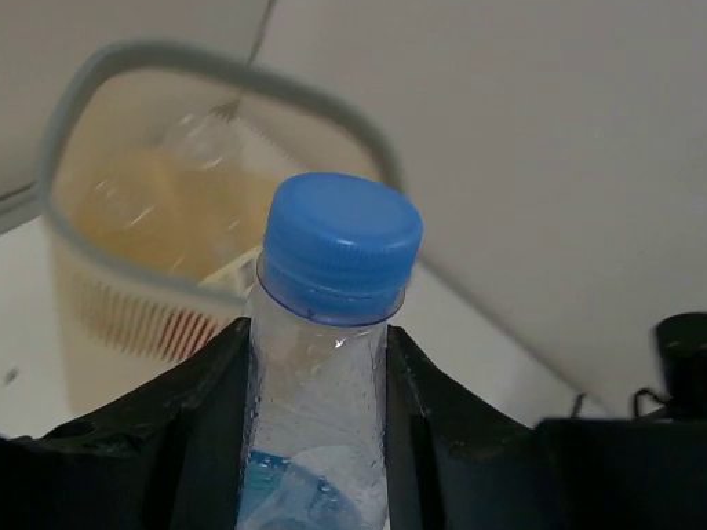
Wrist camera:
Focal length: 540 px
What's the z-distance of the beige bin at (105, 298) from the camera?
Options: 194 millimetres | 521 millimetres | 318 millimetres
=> 318 millimetres
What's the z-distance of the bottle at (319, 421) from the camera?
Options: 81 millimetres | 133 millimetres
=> 133 millimetres
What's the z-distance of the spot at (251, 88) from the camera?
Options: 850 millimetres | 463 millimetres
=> 463 millimetres
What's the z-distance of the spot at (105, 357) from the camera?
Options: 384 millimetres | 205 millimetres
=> 384 millimetres
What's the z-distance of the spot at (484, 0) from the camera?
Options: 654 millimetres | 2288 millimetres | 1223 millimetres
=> 654 millimetres
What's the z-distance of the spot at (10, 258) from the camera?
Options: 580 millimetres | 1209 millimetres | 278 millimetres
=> 580 millimetres
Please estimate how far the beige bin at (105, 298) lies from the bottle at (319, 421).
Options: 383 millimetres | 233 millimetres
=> 233 millimetres
